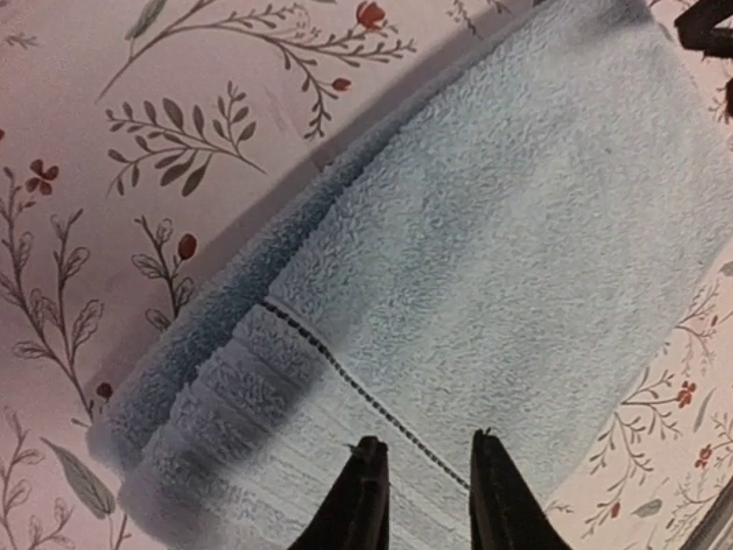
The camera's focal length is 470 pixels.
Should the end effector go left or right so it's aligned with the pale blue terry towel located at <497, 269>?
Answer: Right.
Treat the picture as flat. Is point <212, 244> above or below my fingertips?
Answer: Above.
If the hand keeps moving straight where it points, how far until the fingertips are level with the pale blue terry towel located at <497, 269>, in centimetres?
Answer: 7.7 centimetres.
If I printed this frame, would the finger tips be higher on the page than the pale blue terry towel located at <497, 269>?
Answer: No.
